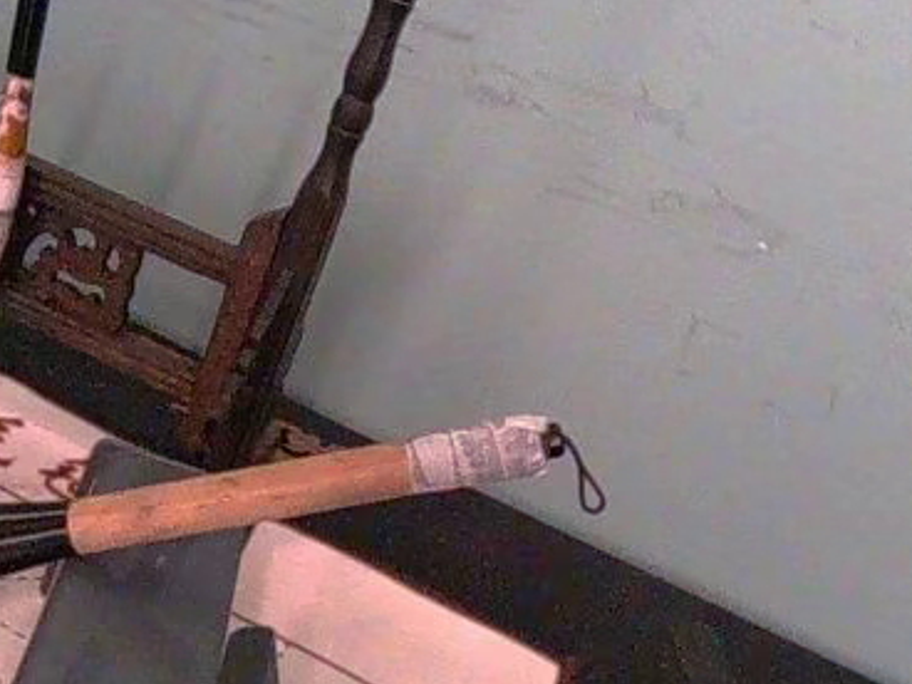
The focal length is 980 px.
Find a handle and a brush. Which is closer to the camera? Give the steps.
Handle: at (491, 452), depth ~ 22.2 cm
Brush: at (6, 142), depth ~ 30.5 cm
Compare the depths: 22.2 < 30.5
Closer to the camera: handle
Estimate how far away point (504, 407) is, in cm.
44.0
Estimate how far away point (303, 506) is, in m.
0.23
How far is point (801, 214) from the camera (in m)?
0.38
